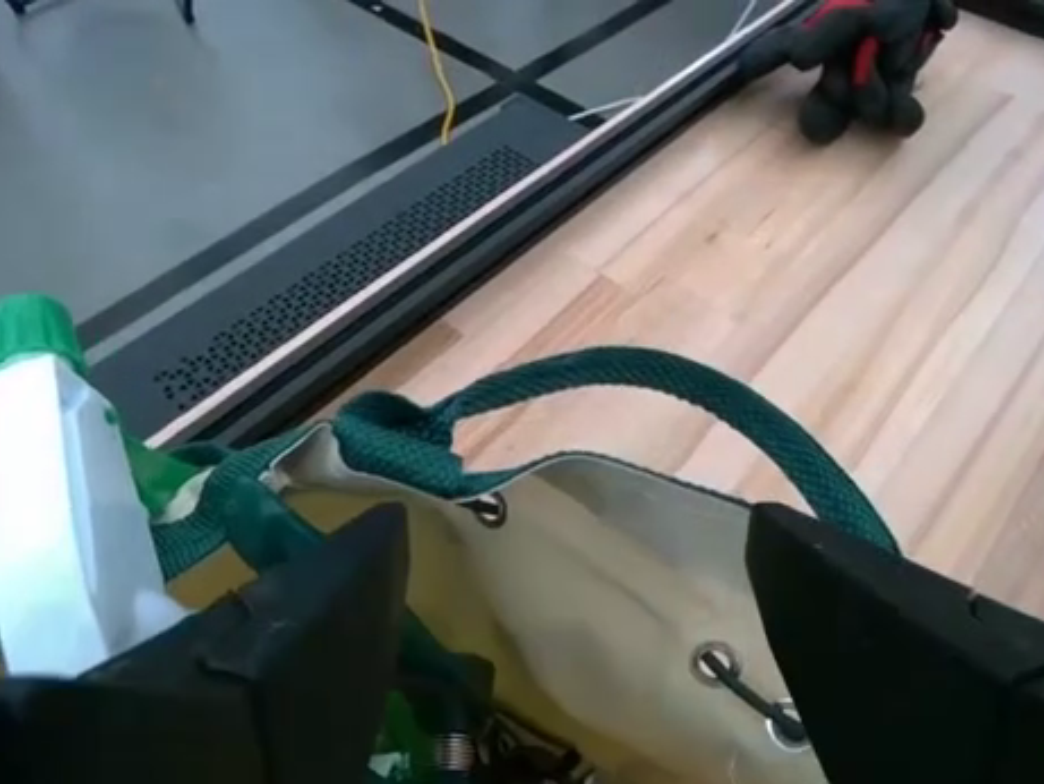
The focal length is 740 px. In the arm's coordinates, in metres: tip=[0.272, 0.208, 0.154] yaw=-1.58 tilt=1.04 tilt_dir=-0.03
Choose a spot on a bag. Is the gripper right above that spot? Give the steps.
Bag: at (626, 569)
Going straight down, the gripper lands at: (560, 680)
Gap right in the image ≈ 0.013 m
Gap up in the image ≈ 0.015 m
Image right, in the arm's axes = (cos(yaw), sin(yaw)) = (cos(-1.58), sin(-1.58)) = (-0.009, -1.000)
Image up, in the arm's axes = (-sin(yaw), cos(yaw)) = (1.000, -0.009)
Move = gap right × image right + gap up × image up = 0.013 × (-0.009, -1.000) + 0.015 × (1.000, -0.009) = (0.015, -0.013) m
New position = tip + move = (0.272, 0.208) + (0.015, -0.013) = (0.287, 0.195) m
Distance to move = √(0.015² + (-0.013)²) = 0.01985 m
Lined up (within 0.02 m)? 0.01985 < 0.02, so yes
